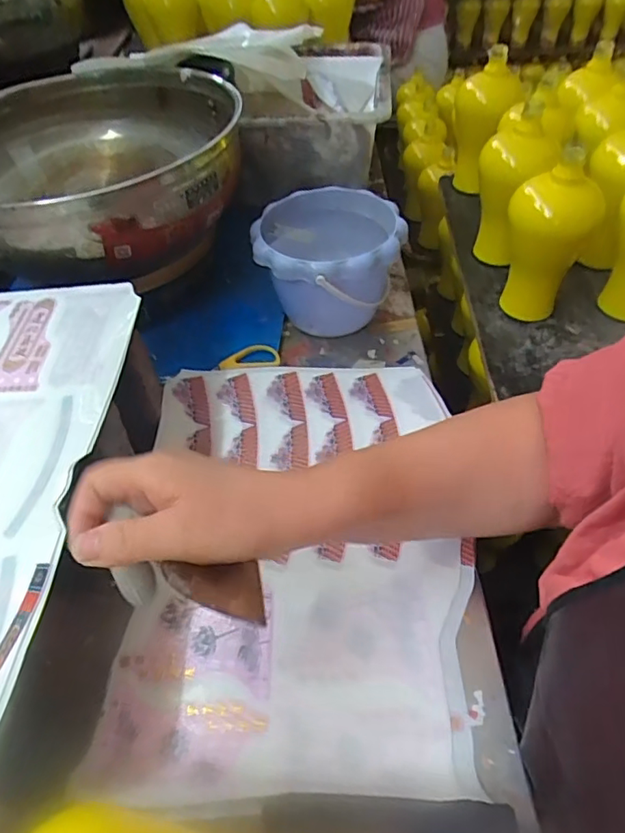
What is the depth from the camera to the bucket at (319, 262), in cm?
59.8
